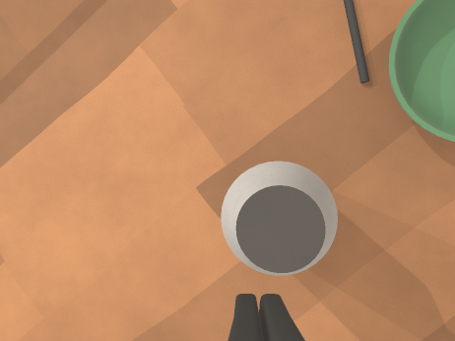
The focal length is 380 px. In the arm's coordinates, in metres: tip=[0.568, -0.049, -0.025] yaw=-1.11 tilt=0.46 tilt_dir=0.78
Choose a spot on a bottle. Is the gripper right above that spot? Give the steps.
Bottle: at (279, 218)
Going straight down, the gripper lands at: (262, 259)
Offset right in the picture ≈ 0.006 m
Offset up in the picture ≈ 0.018 m
Picture right, in the arm's axes = (cos(yaw), sin(yaw)) = (cos(-1.11), sin(-1.11)) = (0.445, -0.896)
Picture up, in the arm's axes = (-sin(yaw), cos(yaw)) = (0.896, 0.445)
Move = offset right × picture right + offset up × picture up = 0.006 × (0.445, -0.896) + 0.018 × (0.896, 0.445) = (0.019, 0.003) m
Goal = tip + move = (0.568, -0.049) + (0.019, 0.003) = (0.587, -0.046) m
Length of the move = √(0.019² + 0.003²) = 0.019 m
Lined up (within 0.02 m)? 0.019 < 0.02, so yes
